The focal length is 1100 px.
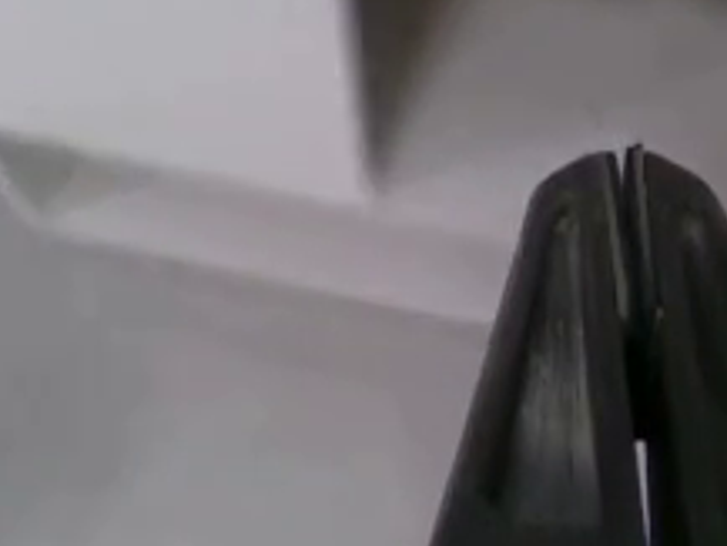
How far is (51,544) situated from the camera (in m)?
0.861

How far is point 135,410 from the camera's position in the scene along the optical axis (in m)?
0.910

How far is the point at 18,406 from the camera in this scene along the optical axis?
3.028 ft

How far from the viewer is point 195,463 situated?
88.2cm

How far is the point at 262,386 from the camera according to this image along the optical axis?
0.898m

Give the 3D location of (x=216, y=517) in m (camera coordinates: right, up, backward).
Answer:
(-0.107, -0.184, -0.858)

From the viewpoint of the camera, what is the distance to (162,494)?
873 millimetres

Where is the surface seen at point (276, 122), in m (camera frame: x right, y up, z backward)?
(-0.044, 0.081, -0.594)

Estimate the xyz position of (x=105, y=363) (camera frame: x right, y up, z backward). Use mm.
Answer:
(-202, -72, -924)

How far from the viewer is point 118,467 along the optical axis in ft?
2.914

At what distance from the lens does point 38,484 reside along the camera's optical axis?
0.888 metres

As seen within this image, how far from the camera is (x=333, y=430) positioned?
883 mm
